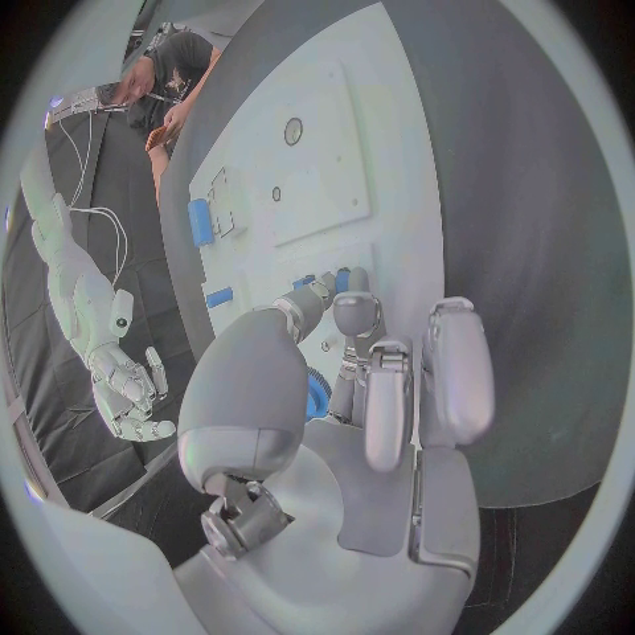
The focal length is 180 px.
Prompt: depth check: pixel <322, 151> vs pixel <465, 212>, which is farther
[A] pixel <322, 151>
[B] pixel <465, 212>
Response: [A]

Prompt: please estimate depth for pixel <304, 267>
[A] 17.1 cm
[B] 52.4 cm
[C] 29.9 cm
[D] 91.6 cm
Response: [A]

Prompt: Need the farther of pixel <463, 218> and pixel <177, 180> from the camera.
[A] pixel <463, 218>
[B] pixel <177, 180>
Response: [B]

Prompt: How far off is pixel <262, 218> from whoever took this picture?
[A] 36.3 cm
[B] 18.6 cm
Response: [B]

Prompt: depth of pixel <353, 196>
[A] 7.6 cm
[B] 2.7 cm
[C] 4.6 cm
[D] 12.8 cm
Response: [D]

Prompt: Using depth, how far is pixel <463, 218> from pixel <262, 218>?
[A] 33.9 cm
[B] 19.4 cm
Response: [B]

Prompt: Pixel <304, 267> from pixel <177, 180>, distance?
[A] 11.5 cm
[B] 94.2 cm
[C] 23.1 cm
[D] 46.6 cm
Response: [D]

